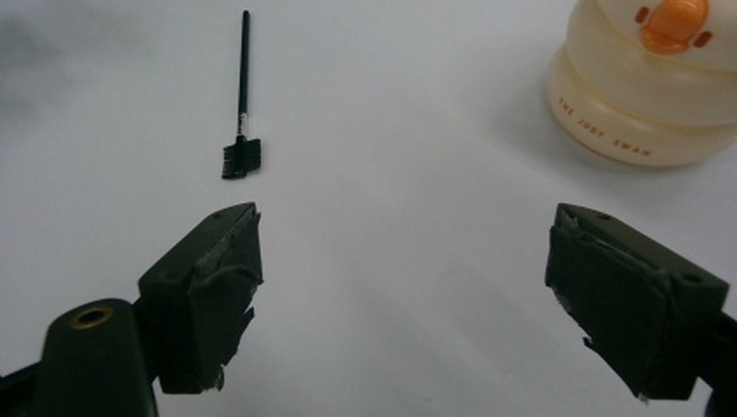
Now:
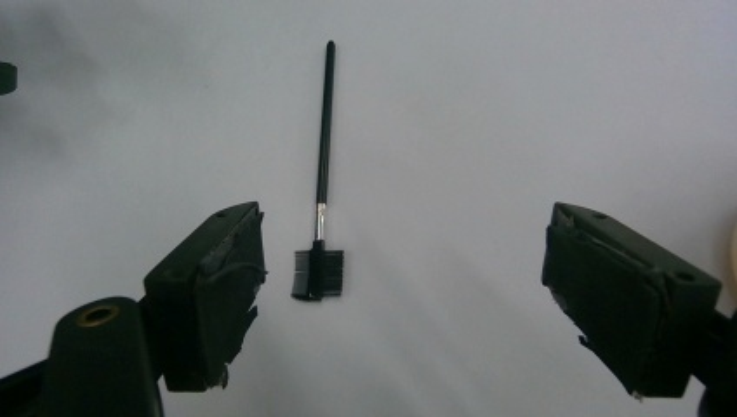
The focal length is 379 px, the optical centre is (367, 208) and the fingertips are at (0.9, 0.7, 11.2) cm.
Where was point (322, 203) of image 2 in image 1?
[243, 113]
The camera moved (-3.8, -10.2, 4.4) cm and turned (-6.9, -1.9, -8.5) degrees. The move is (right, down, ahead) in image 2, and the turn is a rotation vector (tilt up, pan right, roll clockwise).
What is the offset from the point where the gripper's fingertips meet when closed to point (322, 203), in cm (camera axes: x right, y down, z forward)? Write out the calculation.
In image 1: (243, 113)
Lens distortion: small
With the camera's turn undone = (243, 113) rotated by (6.9, 1.9, 8.5) degrees = (271, 47)
Parallax in y = 47 - 203 = -156 px
Pixels from centre = 47 - 208 = -161 px
Depth = (focal length · move down - pixels from centre · move ahead) / parallax = (379 · (-10.2) - (-161) · 4.4) / (-156) = (-3865.8 - (-708.4)) / (-156) = -3157.4 / (-156) = 20.2 cm
Right of the camera = (x - centre x) · depth / focal length = (322 - 367) · 20.2 / 379 = -2.4 cm
Down from the camera = (y - centre y) · depth / focal length = (203 - 208) · 20.2 / 379 = -0.3 cm
From the fingertips = (right, down, depth) - fingertips = (-2.4, -0.3, 20.2) - (0.9, 0.7, 11.2) = (-3.3, -1.0, 9.0) cm
Would the fingertips close on that exact spot? no
